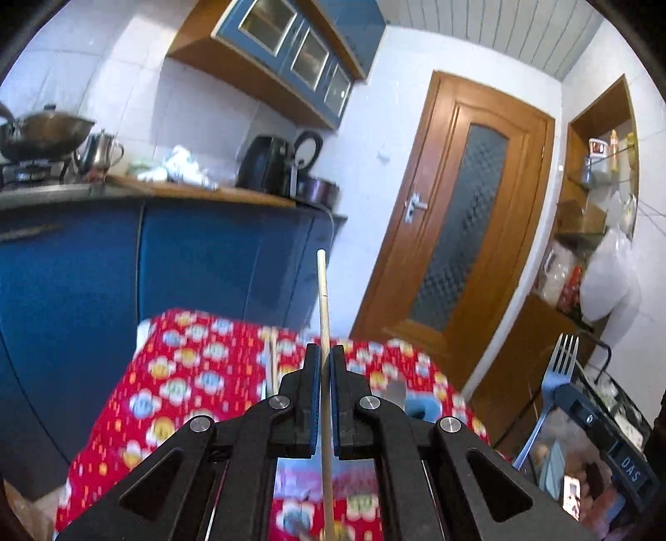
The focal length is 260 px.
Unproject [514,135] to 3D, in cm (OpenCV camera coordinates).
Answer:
(111.8, -89.7, 103.3)

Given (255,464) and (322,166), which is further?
(322,166)

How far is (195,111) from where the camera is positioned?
2.719 ft

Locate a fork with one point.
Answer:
[556,375]

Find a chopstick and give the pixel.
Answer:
(323, 300)

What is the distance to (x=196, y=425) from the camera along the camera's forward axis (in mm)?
63

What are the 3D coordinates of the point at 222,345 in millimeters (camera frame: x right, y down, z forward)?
(-175, 100, 395)

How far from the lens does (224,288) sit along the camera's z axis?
2.638 ft

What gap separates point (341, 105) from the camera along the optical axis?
1328 mm

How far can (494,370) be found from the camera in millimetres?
1209

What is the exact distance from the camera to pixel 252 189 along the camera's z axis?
1.061 m

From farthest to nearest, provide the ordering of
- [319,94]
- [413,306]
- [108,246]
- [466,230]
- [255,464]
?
[413,306] > [466,230] > [319,94] > [108,246] > [255,464]

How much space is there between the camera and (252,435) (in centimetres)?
6.2

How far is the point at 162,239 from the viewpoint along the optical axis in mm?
507

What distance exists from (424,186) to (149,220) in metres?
1.340

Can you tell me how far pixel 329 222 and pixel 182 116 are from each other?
0.928 m

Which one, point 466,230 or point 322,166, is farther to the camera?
point 322,166

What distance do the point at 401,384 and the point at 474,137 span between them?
1536 millimetres

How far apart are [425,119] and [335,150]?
60.6cm
